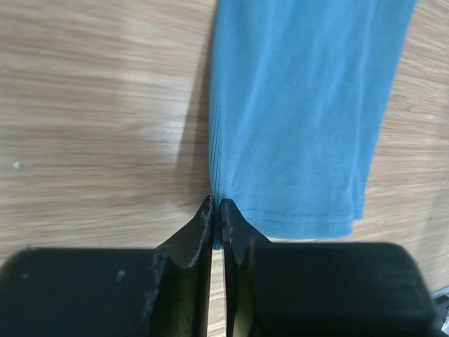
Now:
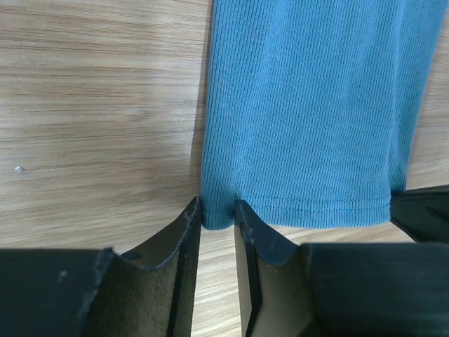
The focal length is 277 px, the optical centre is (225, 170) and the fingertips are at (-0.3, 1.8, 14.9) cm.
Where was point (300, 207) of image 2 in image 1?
[276, 219]
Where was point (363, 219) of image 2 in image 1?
[330, 232]
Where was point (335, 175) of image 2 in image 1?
[307, 192]
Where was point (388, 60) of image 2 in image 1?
[354, 95]
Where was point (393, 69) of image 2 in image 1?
[357, 103]
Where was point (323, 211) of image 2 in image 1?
[296, 224]
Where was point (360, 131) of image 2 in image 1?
[330, 154]
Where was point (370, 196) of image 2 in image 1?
[336, 211]
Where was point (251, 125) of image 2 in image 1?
[240, 143]
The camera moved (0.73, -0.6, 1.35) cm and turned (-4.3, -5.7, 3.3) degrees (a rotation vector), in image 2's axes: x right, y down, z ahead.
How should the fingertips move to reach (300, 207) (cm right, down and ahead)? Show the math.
In image 1: (276, 219)
Lens distortion: small
Without the rotation = (276, 219) rotated by (4.3, 5.7, -3.3) degrees = (307, 195)
Disparity in y = 195 − 207 = -12 px
Pixels from centre = 195 − 170 = 25 px
Depth = (focal length × move down − pixels from centre × move ahead) / disparity = (277 × (-0.6) − 25 × 1.35) / (-12) = (-166.2 − 33.75) / (-12) = -199.95 / (-12) = 16.7 cm
Right of the camera = (x − centre x) × depth / focal length = (300 − 225) × 16.7 / 277 = 4.5 cm
Down from the camera = (y − centre y) × depth / focal length = (207 − 170) × 16.7 / 277 = 2.2 cm
From the fingertips = (right, down, depth) − fingertips = (4.5, 2.2, 16.7) − (-0.3, 1.8, 14.9) = (4.8, 0.4, 1.8) cm
Would the fingertips close on that exact spot? maybe
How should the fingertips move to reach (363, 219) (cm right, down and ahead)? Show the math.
In image 1: (330, 232)
Lens distortion: small
Without the rotation = (330, 232) rotated by (4.3, 5.7, -3.3) degrees = (364, 206)
Disparity in y = 206 − 219 = -13 px
Pixels from centre = 206 − 170 = 36 px
Depth = (focal length × move down − pixels from centre × move ahead) / disparity = (277 × (-0.6) − 36 × 1.35) / (-13) = (-166.2 − 48.6) / (-13) = -214.8 / (-13) = 16.5 cm
Right of the camera = (x − centre x) × depth / focal length = (363 − 225) × 16.5 / 277 = 8.2 cm
Down from the camera = (y − centre y) × depth / focal length = (219 − 170) × 16.5 / 277 = 2.9 cm
From the fingertips = (right, down, depth) − fingertips = (8.2, 2.9, 16.5) − (-0.3, 1.8, 14.9) = (8.5, 1.1, 1.6) cm
Would the fingertips close on that exact spot? no
